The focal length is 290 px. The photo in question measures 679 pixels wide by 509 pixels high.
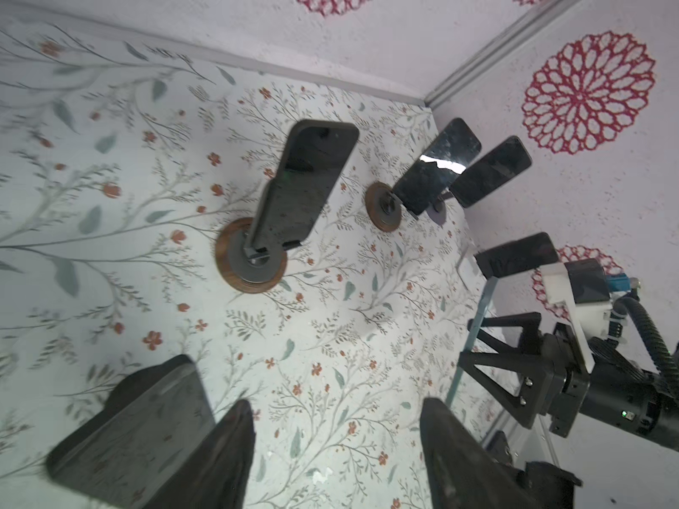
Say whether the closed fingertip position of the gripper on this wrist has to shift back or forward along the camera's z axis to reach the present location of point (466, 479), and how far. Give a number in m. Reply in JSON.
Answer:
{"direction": "back", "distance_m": 0.026}

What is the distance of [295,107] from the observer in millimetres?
472

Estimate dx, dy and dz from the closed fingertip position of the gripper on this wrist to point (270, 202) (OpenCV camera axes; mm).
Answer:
(-62, -93, 161)

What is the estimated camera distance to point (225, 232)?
350 mm

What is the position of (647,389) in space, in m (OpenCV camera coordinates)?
(0.272, 0.111, 0.251)

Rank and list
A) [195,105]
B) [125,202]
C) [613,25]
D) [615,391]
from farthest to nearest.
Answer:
[613,25] → [195,105] → [125,202] → [615,391]

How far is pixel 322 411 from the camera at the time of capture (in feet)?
1.247

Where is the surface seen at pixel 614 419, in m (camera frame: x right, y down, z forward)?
(0.249, 0.139, 0.257)

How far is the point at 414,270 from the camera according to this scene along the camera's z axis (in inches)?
22.17

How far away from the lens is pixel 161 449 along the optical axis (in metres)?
0.191

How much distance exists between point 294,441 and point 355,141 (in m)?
0.330

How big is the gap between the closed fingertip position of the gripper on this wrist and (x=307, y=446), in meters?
0.318

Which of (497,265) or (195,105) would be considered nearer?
(195,105)

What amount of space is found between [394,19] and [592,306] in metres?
0.516

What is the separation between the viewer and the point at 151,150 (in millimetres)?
327

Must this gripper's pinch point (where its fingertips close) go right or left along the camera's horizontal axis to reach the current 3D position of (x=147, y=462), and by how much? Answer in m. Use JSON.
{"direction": "left", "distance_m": 0.123}

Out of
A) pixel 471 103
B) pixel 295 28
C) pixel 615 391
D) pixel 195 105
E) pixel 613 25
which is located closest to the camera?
pixel 615 391

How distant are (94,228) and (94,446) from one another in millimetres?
217

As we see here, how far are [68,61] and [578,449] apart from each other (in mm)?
1165

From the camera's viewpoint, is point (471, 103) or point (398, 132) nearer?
point (398, 132)

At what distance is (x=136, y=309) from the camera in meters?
0.287

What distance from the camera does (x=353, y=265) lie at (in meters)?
0.469

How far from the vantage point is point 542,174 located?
65.5 centimetres

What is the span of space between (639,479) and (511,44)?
37.31 inches

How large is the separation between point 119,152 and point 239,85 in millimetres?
190

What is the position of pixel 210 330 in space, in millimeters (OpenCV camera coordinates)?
(-145, 80, 323)

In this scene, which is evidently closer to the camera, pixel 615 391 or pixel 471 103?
pixel 615 391
